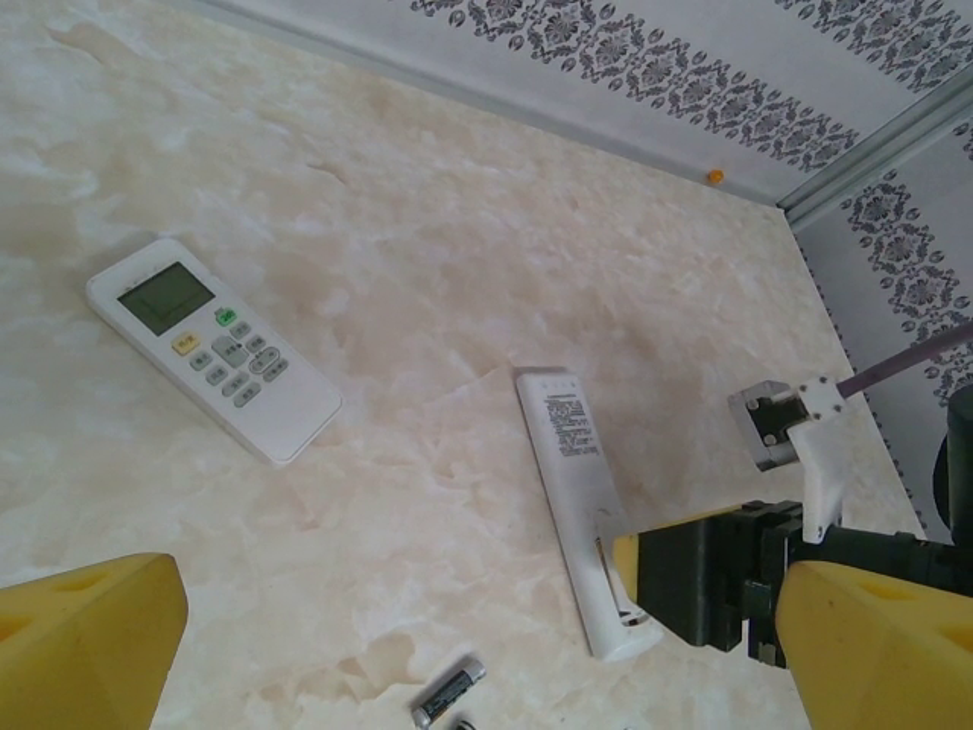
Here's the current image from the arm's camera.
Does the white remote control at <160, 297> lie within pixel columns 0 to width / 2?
yes
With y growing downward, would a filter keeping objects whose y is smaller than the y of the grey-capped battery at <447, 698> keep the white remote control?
yes
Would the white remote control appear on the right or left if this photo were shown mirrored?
right
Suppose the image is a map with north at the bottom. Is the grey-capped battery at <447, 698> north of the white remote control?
yes
